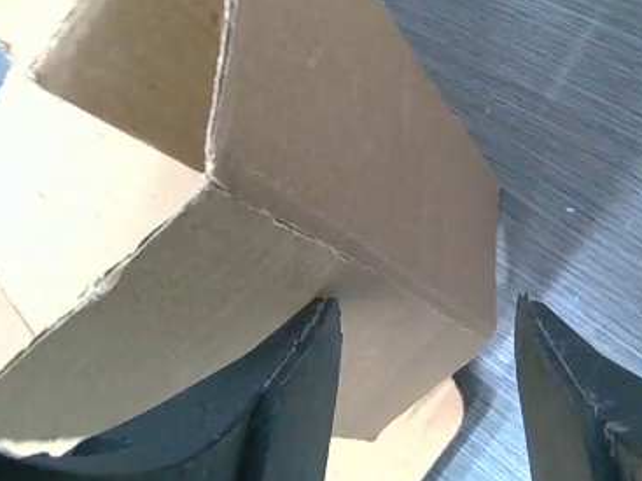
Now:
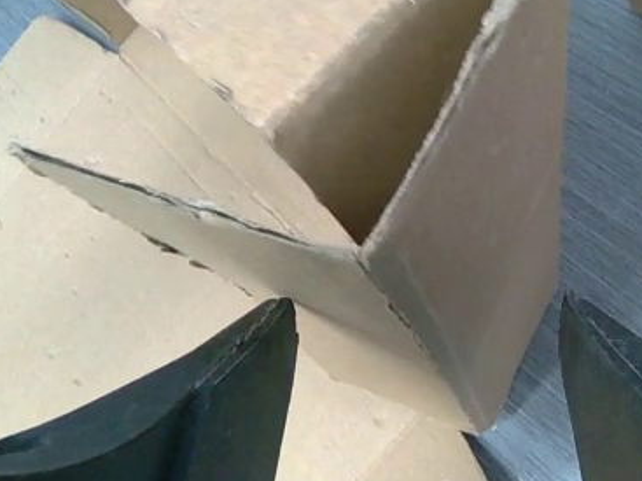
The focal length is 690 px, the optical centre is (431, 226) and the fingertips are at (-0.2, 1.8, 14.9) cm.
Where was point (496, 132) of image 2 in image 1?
[299, 45]
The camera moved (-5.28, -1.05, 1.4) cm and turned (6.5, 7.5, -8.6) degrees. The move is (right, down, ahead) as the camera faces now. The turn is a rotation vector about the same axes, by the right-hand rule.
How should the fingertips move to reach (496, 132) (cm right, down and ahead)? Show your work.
In image 1: (299, 45)
Lens distortion: small
Without the rotation = (299, 45) rotated by (-6.5, -7.5, 8.6) degrees = (231, 98)
Shift in x = 231 - 496 = -265 px
Pixels from centre = 231 - 431 = -200 px
Depth = (focal length * move right - pixels from centre * move ahead) / shift = (690 * (-5.28) - (-200) * 1.4) / (-265) = (-3643.2 - (-280)) / (-265) = -3363.2 / (-265) = 12.7 cm
Right of the camera = (x - centre x) * depth / focal length = (496 - 431) * 12.7 / 690 = 1.2 cm
Down from the camera = (y - centre y) * depth / focal length = (132 - 226) * 12.7 / 690 = -1.7 cm
From the fingertips = (right, down, depth) - fingertips = (1.2, -1.7, 12.7) - (-0.2, 1.8, 14.9) = (1.4, -3.5, -2.2) cm
If I closed now, would that point be between the fingertips? no
